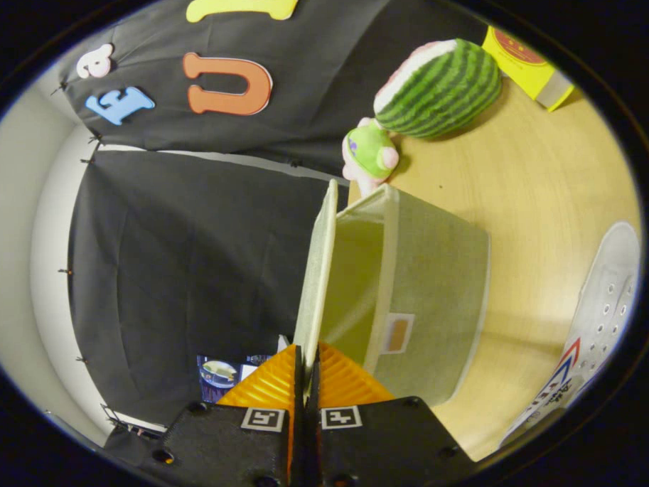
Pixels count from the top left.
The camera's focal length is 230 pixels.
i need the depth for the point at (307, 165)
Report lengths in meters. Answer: ~0.976 meters
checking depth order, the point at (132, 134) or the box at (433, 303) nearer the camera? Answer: the box at (433, 303)
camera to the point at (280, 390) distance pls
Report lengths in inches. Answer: ~3.0 inches
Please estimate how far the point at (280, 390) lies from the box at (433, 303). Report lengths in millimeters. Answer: ~157 millimeters
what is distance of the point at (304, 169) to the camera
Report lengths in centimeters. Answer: ~104.2 centimeters
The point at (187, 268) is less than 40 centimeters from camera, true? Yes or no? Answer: no
